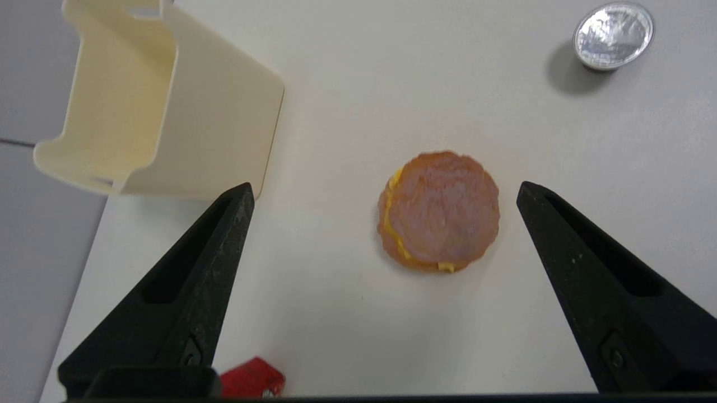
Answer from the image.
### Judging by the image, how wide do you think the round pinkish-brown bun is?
7.2 cm

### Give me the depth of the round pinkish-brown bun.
19.8 cm

